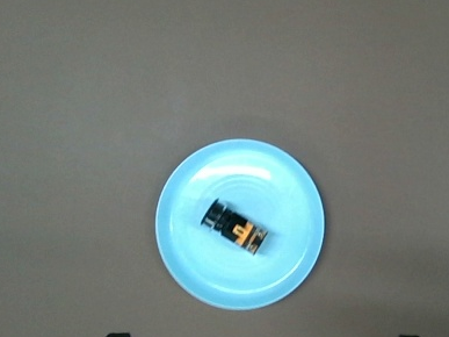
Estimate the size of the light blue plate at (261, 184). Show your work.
Physical size: about 18.5 cm
Edge pixels: (240, 140), (240, 308)
Apparent size = 308 - 140 = 168 px
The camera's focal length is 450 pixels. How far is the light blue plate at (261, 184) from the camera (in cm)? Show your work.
Distance from the camera = focal length * physical size / apparent size = 450 * 18.5 / 168 = 49.6 cm
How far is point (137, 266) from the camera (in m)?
0.515
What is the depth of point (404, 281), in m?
0.501
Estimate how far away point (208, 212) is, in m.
0.474
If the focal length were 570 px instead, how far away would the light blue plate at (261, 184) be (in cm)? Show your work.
Distance from the camera = focal length * physical size / apparent size = 570 * 18.5 / 168 = 62.8 cm
